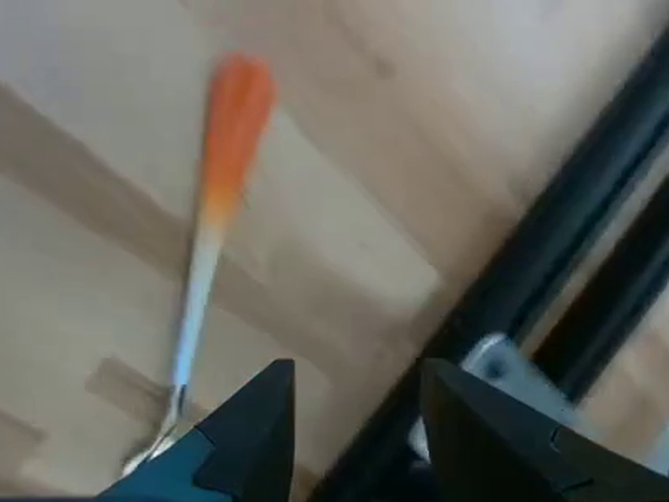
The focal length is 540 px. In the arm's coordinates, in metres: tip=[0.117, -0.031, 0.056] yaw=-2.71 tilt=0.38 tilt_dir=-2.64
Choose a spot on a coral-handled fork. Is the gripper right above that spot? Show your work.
Coral-handled fork: pixel (214, 197)
Going straight down, the gripper lands at: (268, 280)
Error right in the image ≈ -0.016 m
Error up in the image ≈ 0.028 m
Image right, in the arm's axes = (cos(yaw), sin(yaw)) = (cos(-2.71), sin(-2.71)) = (-0.908, -0.418)
Image up, in the arm's axes = (-sin(yaw), cos(yaw)) = (0.418, -0.908)
Move = error right * image right + error up * image up = -0.016 * (-0.908, -0.418) + 0.028 * (0.418, -0.908) = (0.026, -0.019) m
New position = tip + move = (0.117, -0.031) + (0.026, -0.019) = (0.143, -0.050) m
Distance to move = sqrt(0.026^2 + (-0.019)^2) = 0.032 m
Lined up (within 0.02 m)? 0.032 >= 0.02, so no
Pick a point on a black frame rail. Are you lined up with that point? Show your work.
Black frame rail: pixel (654, 237)
Going straight down, the gripper lands at: (268, 280)
Error right in the image ≈ 0.160 m
Error up in the image ≈ 0.003 m
Image right, in the arm's axes = (cos(yaw), sin(yaw)) = (cos(-2.71), sin(-2.71)) = (-0.908, -0.418)
Image up, in the arm's axes = (-sin(yaw), cos(yaw)) = (0.418, -0.908)
Move = error right * image right + error up * image up = 0.160 * (-0.908, -0.418) + 0.003 * (0.418, -0.908) = (-0.144, -0.070) m
New position = tip + move = (0.117, -0.031) + (-0.144, -0.070) = (-0.027, -0.101) m
Distance to move = sqrt((-0.144)^2 + (-0.070)^2) = 0.160 m
Lined up (within 0.02 m)? 0.160 >= 0.02, so no
